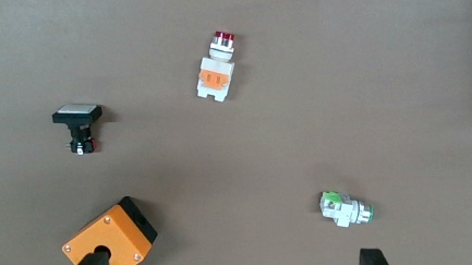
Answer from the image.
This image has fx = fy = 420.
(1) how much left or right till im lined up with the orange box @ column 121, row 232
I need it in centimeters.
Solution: left 16.2 centimeters
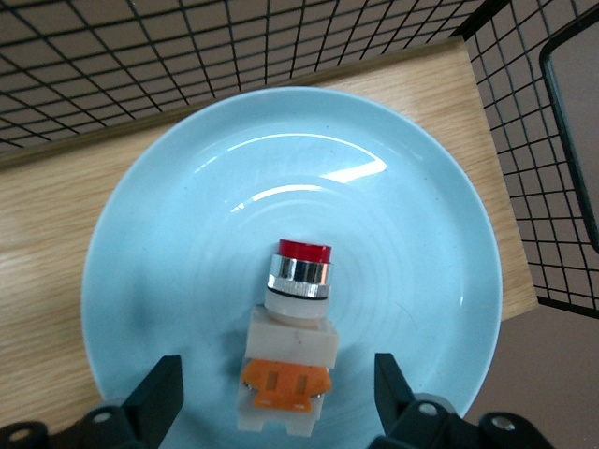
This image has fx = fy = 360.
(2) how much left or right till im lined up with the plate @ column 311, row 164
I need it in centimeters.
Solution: right 1.4 centimeters
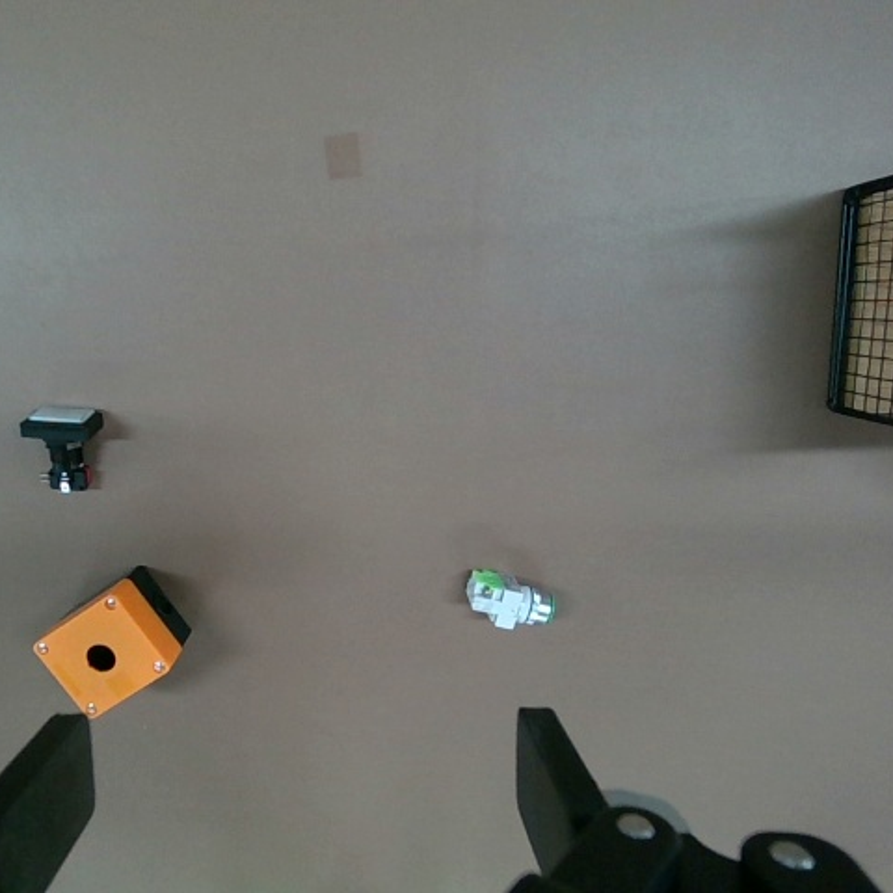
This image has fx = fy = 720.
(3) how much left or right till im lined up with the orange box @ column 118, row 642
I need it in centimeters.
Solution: left 16.1 centimeters
